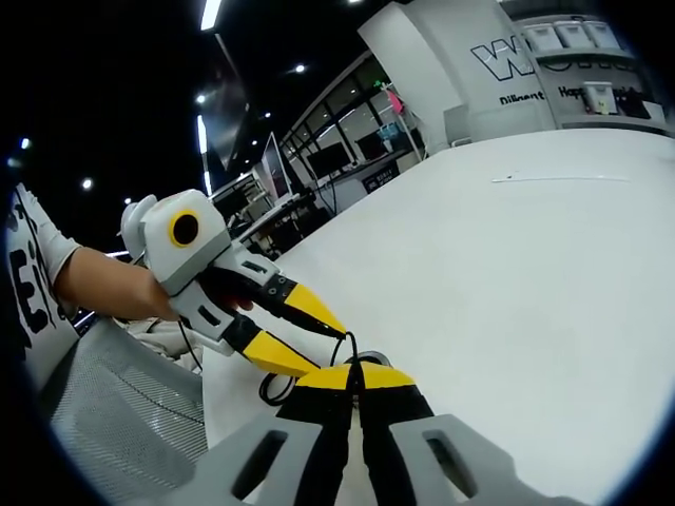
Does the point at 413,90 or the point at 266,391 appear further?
the point at 413,90

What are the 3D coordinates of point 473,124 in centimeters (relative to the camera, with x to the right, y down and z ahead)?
(70.6, -75.3, 94.3)

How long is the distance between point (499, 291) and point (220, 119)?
96.5cm

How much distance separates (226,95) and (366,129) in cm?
384.5

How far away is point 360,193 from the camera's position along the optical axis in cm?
220.5

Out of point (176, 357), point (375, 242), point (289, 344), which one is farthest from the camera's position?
point (176, 357)

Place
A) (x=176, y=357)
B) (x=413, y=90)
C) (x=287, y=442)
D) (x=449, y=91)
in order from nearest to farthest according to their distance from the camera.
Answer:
(x=287, y=442), (x=176, y=357), (x=449, y=91), (x=413, y=90)

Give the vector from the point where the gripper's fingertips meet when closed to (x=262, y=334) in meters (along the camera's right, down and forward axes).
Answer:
(-0.060, -0.012, 0.008)

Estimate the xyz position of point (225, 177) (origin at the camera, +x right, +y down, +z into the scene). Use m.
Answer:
(-2.952, -1.959, 4.565)

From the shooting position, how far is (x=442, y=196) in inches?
15.88

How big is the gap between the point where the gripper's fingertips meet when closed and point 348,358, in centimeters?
5.7

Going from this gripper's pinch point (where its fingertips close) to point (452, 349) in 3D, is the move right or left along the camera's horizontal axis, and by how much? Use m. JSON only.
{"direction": "right", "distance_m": 0.071}

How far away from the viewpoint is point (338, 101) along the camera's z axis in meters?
3.69

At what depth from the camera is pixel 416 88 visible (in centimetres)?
184.3

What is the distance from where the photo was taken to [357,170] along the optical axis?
89.36 inches

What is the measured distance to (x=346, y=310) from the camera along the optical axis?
0.802ft

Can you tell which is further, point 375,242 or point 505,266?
point 375,242

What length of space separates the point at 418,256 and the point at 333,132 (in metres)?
4.88

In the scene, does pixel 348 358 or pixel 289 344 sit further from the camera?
pixel 289 344

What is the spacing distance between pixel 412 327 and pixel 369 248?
0.653ft

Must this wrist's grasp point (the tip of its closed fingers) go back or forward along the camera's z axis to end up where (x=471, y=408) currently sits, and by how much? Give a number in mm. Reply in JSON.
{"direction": "back", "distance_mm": 33}

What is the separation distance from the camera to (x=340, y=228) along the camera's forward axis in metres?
0.56

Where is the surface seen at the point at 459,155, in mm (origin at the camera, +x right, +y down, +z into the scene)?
(413, -380, 686)

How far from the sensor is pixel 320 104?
157.33 inches

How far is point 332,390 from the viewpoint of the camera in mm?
78

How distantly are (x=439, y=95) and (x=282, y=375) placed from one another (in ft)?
8.56

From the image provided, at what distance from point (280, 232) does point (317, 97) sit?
9.725 ft
